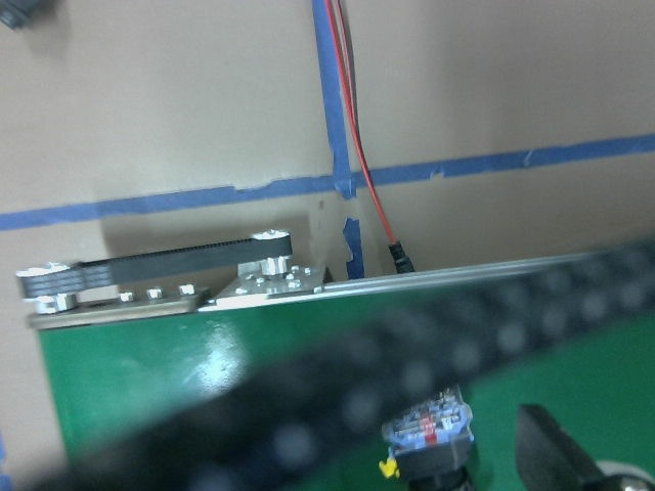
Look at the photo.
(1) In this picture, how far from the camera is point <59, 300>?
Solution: 8.5 inches
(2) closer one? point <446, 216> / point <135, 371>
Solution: point <135, 371>
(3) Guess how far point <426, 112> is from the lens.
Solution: 10.4 inches
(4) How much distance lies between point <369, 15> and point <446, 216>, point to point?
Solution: 4.6 inches
